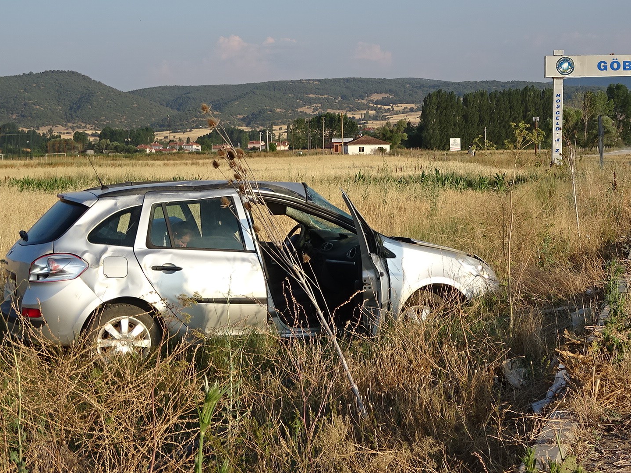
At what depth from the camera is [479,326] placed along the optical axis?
589cm

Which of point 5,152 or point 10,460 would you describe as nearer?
point 10,460

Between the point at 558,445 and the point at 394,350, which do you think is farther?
the point at 394,350

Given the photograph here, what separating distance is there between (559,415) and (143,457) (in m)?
2.39

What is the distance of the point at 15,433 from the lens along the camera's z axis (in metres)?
3.93

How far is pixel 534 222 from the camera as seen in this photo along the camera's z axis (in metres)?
11.3

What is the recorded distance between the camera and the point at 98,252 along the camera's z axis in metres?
5.62

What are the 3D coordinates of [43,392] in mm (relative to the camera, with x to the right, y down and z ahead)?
(-1628, 932, 4229)

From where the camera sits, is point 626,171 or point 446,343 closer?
point 446,343

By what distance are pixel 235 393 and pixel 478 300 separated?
2735 mm

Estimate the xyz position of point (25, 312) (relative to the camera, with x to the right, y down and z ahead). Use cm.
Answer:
(-224, 59, 546)

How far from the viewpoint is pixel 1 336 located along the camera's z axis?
669 cm

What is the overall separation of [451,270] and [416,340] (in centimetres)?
145

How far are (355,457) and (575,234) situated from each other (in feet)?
27.0

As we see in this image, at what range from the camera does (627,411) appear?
4.25 meters

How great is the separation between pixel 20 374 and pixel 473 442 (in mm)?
2806

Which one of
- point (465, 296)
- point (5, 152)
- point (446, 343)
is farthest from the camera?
point (5, 152)

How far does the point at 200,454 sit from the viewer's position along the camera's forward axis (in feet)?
10.2

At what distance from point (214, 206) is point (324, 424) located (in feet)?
8.47

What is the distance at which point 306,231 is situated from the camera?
7209 mm

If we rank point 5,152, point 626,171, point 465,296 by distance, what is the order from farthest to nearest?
point 5,152
point 626,171
point 465,296

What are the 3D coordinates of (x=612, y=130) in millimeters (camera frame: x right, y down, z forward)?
(22768, -8117, 52840)

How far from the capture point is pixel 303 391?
4266mm
